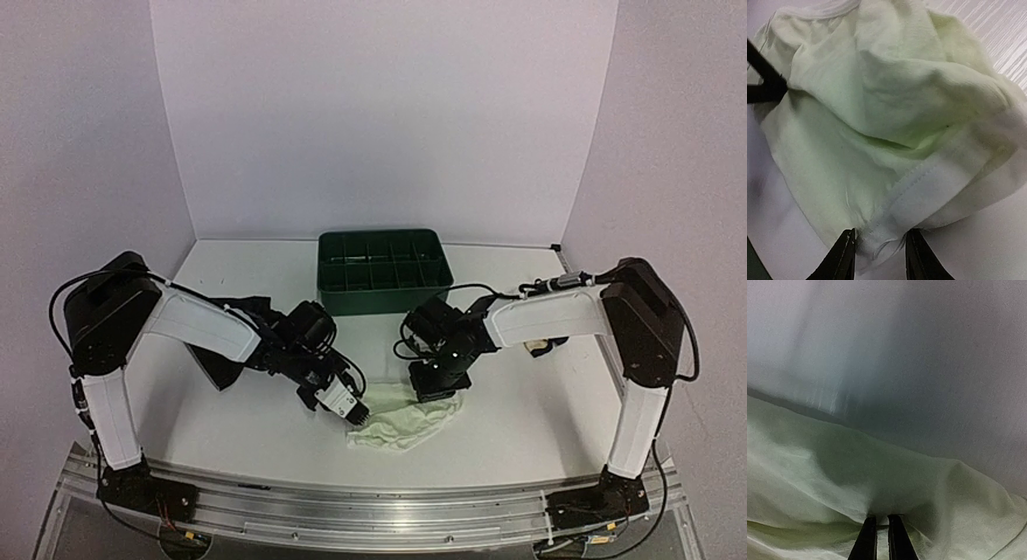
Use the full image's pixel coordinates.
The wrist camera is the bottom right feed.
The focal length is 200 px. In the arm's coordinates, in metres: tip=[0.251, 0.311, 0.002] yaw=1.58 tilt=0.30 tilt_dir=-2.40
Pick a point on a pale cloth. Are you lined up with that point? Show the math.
Pale cloth: at (817, 469)
Spot straight below the gripper: (882, 526)
Gap right in the image ≈ -0.029 m
Gap up in the image ≈ 0.030 m
Image right, in the arm's axes = (cos(yaw), sin(yaw)) = (cos(1.58), sin(1.58)) = (-0.009, 1.000)
Image up, in the arm's axes = (-sin(yaw), cos(yaw)) = (-1.000, -0.009)
Move = gap right * image right + gap up * image up = -0.029 * (-0.009, 1.000) + 0.030 * (-1.000, -0.009) = (-0.030, -0.029) m
New position = tip + move = (0.251, 0.311) + (-0.030, -0.029) = (0.221, 0.282) m
Length of the move = sqrt((-0.030)^2 + (-0.029)^2) = 0.042 m
Lined up (within 0.02 m)? 0.042 >= 0.02, so no
